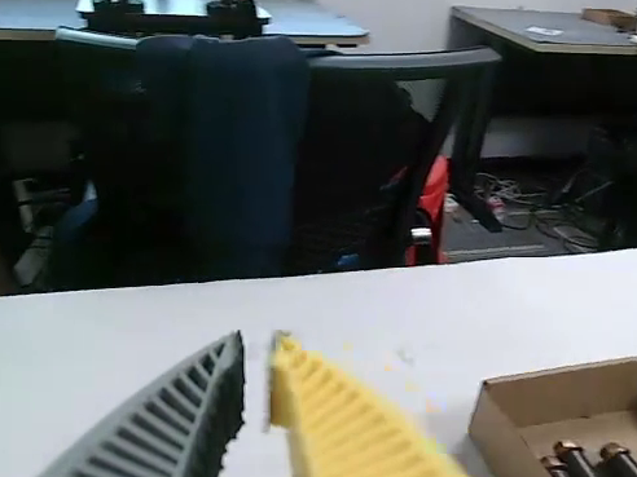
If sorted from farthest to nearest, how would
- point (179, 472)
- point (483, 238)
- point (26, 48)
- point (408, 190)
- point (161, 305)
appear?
point (483, 238) > point (26, 48) > point (408, 190) > point (161, 305) > point (179, 472)

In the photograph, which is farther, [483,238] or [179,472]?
[483,238]

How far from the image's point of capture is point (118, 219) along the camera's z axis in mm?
660

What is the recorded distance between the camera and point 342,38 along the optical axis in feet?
5.443

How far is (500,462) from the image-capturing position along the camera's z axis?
0.364m

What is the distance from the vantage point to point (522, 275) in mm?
575

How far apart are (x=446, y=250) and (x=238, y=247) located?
1.352 metres

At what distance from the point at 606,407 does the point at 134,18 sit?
0.929 metres

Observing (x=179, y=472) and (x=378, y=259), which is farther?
(x=378, y=259)

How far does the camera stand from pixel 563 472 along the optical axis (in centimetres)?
36.1

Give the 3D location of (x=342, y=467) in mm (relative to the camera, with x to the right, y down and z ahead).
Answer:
(4, 34, 89)

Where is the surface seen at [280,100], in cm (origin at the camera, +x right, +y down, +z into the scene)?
(-3.3, -12.0, 50.3)

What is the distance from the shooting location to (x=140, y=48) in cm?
49.4

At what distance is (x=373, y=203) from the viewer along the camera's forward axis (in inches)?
30.25

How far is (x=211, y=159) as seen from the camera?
1.654ft

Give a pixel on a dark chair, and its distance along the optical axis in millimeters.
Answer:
[352, 162], 677 millimeters

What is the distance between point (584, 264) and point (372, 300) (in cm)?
24.2

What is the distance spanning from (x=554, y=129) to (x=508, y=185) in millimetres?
281

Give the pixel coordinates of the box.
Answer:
[514,413]
